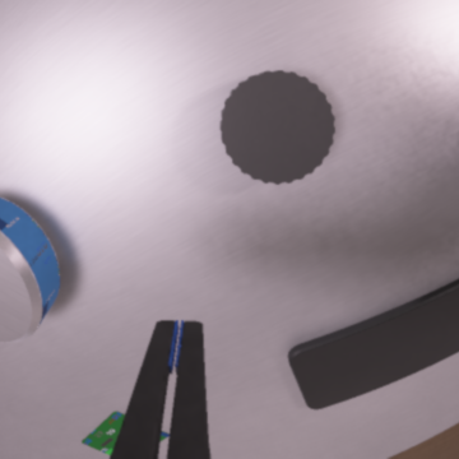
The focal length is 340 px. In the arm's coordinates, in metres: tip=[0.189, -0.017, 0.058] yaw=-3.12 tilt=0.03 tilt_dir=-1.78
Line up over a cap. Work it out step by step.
Cap: at (277, 126)
Spot straight below the gripper: (193, 236)
Error right in the picture ≈ 0.035 m
Error up in the picture ≈ 0.059 m
Picture right, in the arm's axes = (cos(yaw), sin(yaw)) = (cos(-3.12), sin(-3.12)) = (-1.000, -0.022)
Picture up, in the arm's axes = (-sin(yaw), cos(yaw)) = (0.022, -1.000)
Move = error right × picture right + error up × picture up = 0.035 × (-1.000, -0.022) + 0.059 × (0.022, -1.000) = (-0.034, -0.060) m
Goal = tip + move = (0.189, -0.017) + (-0.034, -0.060) = (0.155, -0.077) m
Length of the move = √((-0.034)² + (-0.060)²) = 0.069 m
Lined up already (within 0.02 m)? 0.069 ≥ 0.02, so no
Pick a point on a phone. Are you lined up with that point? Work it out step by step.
Phone: at (392, 343)
Spot straight below the gripper: (193, 236)
Error right in the picture ≈ 0.130 m
Error up in the picture ≈ -0.076 m
Picture right, in the arm's axes = (cos(yaw), sin(yaw)) = (cos(-3.12), sin(-3.12)) = (-1.000, -0.022)
Picture up, in the arm's axes = (-sin(yaw), cos(yaw)) = (0.022, -1.000)
Move = error right × picture right + error up × picture up = 0.130 × (-1.000, -0.022) + (-0.076) × (0.022, -1.000) = (-0.132, 0.073) m
Goal = tip + move = (0.189, -0.017) + (-0.132, 0.073) = (0.057, 0.056) m
Length of the move = √((-0.132)² + 0.073²) = 0.151 m
Lined up (within 0.02 m)? 0.151 ≥ 0.02, so no
